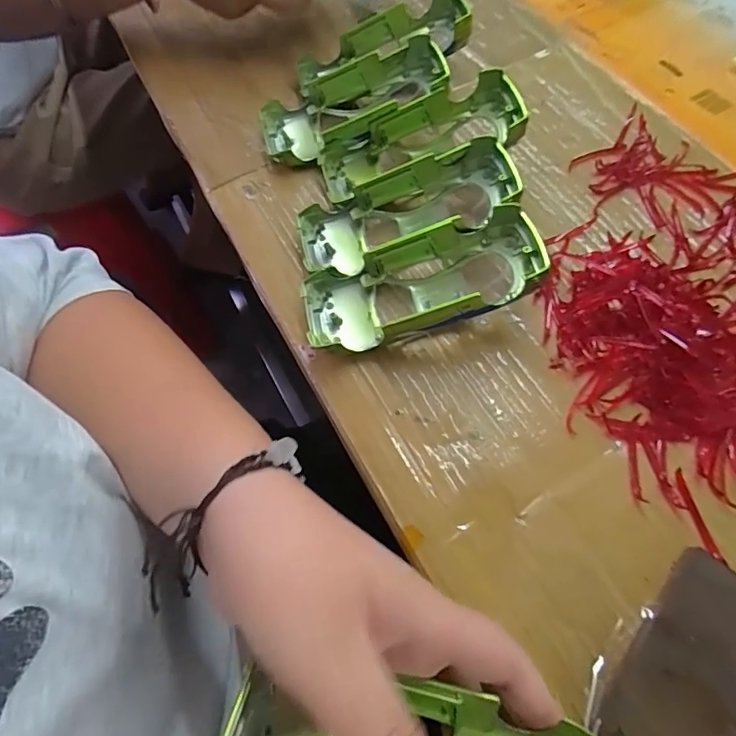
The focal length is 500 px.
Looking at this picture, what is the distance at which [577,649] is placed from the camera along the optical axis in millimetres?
214

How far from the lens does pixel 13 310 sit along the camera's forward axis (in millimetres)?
257

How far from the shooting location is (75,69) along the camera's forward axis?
77.2cm

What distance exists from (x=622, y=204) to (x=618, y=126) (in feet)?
0.240

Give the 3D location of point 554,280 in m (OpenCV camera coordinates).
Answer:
(0.111, -0.052, 0.298)

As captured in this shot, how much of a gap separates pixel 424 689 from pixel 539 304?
20.9 centimetres

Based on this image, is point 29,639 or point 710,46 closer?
point 29,639

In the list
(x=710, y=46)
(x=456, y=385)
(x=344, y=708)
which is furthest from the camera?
(x=710, y=46)

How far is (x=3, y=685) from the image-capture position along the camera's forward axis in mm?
185

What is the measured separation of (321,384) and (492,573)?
130mm

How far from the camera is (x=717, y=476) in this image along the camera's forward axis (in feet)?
0.804

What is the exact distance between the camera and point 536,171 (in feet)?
1.145

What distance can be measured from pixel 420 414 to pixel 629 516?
4.40 inches

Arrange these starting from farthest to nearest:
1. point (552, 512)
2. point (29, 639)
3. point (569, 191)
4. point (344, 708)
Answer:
point (569, 191), point (552, 512), point (29, 639), point (344, 708)

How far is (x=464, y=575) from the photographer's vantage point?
23.0 centimetres

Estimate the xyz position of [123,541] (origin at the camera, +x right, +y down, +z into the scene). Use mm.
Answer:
(-111, 79, 228)

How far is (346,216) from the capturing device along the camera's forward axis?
32.6 cm

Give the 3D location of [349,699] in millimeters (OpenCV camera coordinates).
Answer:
(-6, 98, 148)

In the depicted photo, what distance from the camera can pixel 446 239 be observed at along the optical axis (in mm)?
284

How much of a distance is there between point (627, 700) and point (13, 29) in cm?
63.3

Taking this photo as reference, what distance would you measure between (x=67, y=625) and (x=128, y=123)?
0.667 meters

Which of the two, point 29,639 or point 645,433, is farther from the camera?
point 645,433

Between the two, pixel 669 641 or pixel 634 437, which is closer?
pixel 669 641
